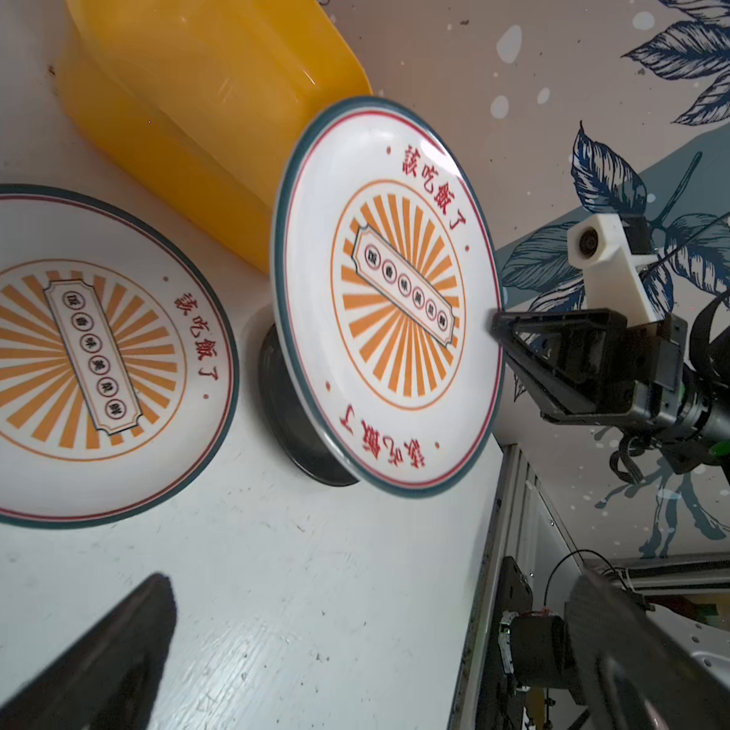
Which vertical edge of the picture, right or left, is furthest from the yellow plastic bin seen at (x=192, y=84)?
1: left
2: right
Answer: 2
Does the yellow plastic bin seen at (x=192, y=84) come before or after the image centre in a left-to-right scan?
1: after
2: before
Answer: 2
